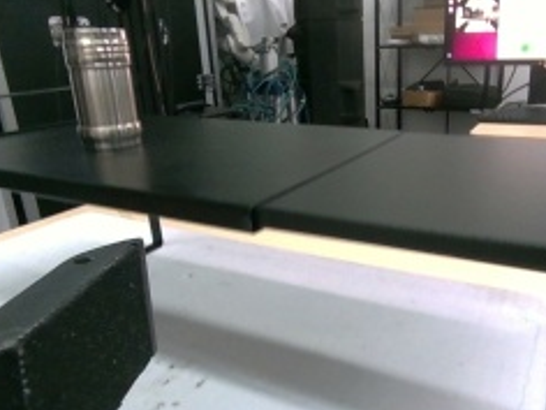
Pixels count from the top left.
| the cup @ (102, 82) z-depth | 35.9 centimetres |
| viewer distance to pixel (454, 142) | 33.6 centimetres |
| farther one between pixel (179, 295) and pixel (357, 188) | Pixel (179, 295) |
